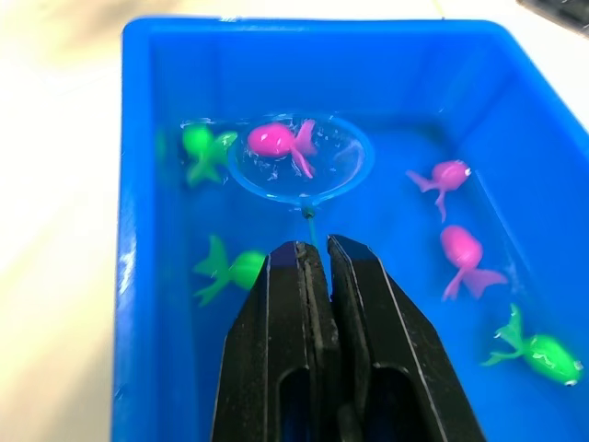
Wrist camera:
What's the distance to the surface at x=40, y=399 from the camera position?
~13 cm.
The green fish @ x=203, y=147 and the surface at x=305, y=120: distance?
~6 cm.
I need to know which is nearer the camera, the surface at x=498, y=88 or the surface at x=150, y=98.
The surface at x=150, y=98.
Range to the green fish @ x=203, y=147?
~18 cm.
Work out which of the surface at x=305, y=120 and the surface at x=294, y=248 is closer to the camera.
The surface at x=294, y=248.
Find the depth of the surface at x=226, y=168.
~18 cm.
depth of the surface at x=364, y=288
~7 cm.
